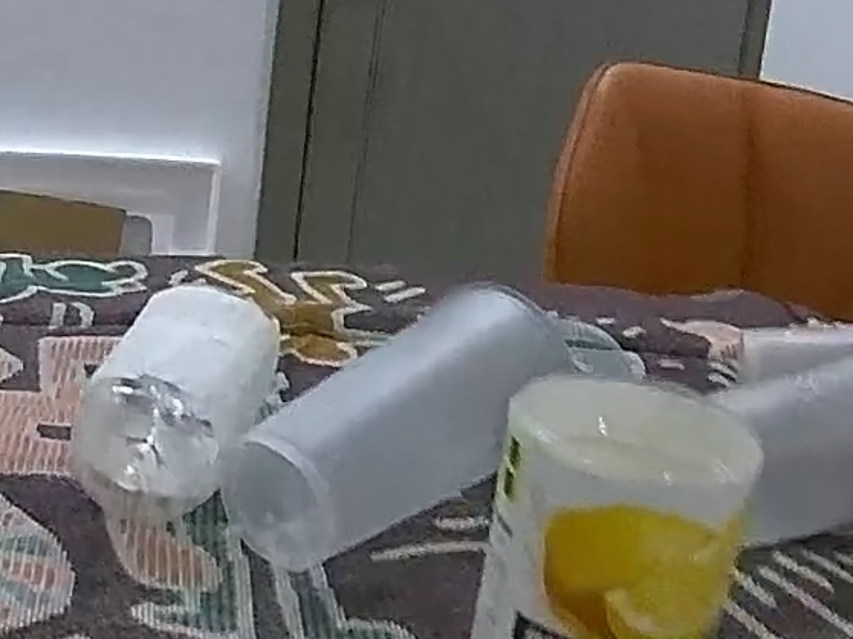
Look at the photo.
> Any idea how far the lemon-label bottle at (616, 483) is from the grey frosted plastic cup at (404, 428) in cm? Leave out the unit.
19.9
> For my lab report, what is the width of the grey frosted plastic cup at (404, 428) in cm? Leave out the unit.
6.6
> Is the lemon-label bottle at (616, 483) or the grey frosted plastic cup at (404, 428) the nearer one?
lemon-label bottle
